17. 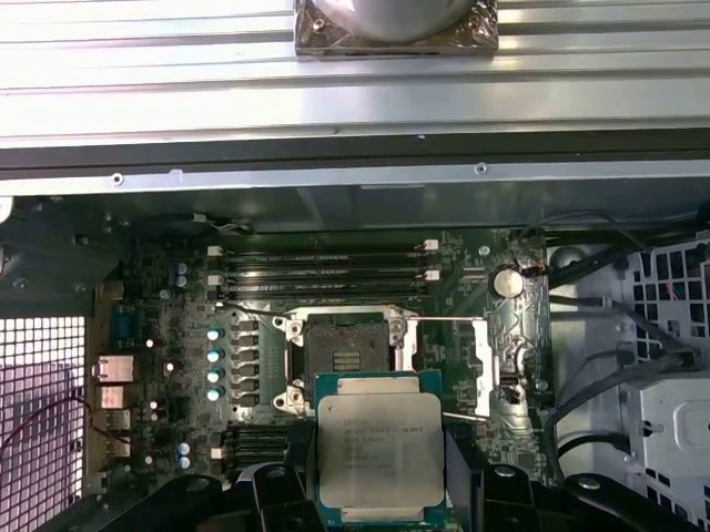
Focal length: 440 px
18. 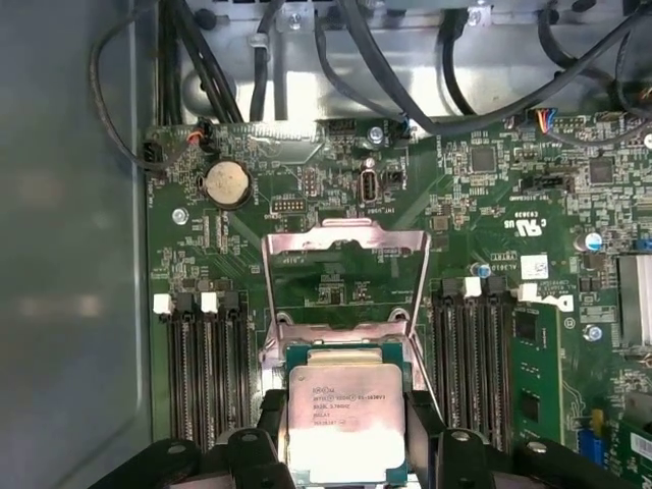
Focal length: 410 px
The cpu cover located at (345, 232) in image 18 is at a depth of 19 centimetres.
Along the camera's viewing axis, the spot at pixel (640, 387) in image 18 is 19 centimetres out.
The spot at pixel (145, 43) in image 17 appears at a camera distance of 35 centimetres.
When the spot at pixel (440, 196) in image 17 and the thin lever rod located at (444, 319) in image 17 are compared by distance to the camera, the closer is the spot at pixel (440, 196) in image 17.
